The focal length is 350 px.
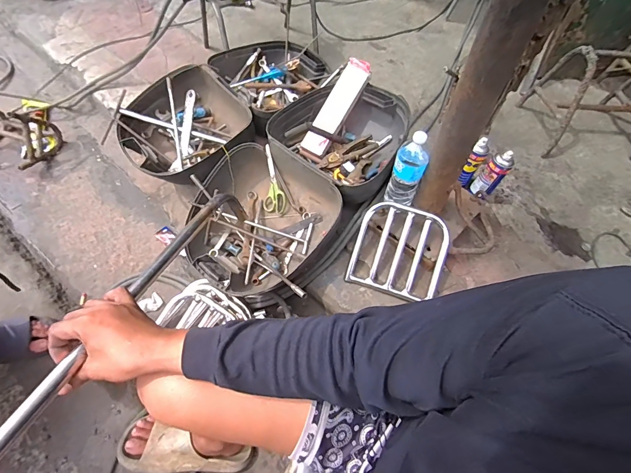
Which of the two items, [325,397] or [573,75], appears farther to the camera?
[573,75]

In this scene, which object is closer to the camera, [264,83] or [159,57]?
[264,83]

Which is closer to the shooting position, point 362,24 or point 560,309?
point 560,309

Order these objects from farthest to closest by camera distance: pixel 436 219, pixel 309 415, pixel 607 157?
pixel 607 157, pixel 436 219, pixel 309 415

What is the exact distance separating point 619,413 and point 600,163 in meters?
1.437

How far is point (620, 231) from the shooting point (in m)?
1.094

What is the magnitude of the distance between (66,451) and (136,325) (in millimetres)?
647

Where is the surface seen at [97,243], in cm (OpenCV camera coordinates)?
(-72.8, 2.2, 115.1)

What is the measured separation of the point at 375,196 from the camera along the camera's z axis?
1.021m

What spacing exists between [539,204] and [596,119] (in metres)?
0.555

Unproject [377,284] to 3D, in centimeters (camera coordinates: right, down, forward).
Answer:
(17.0, 13.0, 94.1)

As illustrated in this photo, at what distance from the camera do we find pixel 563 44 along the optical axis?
4.672 ft

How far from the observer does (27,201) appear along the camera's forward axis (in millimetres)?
1218

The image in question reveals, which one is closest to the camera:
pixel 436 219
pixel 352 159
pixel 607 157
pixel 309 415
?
pixel 309 415

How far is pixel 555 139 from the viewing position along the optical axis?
1.195m

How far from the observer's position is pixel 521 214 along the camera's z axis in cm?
111.0

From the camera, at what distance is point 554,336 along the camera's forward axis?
20.6 centimetres

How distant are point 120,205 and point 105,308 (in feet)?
3.163

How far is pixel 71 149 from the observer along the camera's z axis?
1369 millimetres

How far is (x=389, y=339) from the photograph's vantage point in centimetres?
36.2

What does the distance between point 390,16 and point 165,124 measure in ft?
4.144

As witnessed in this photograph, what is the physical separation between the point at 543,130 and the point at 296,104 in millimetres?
961

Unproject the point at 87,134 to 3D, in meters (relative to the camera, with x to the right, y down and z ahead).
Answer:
(-0.936, -0.417, 1.416)
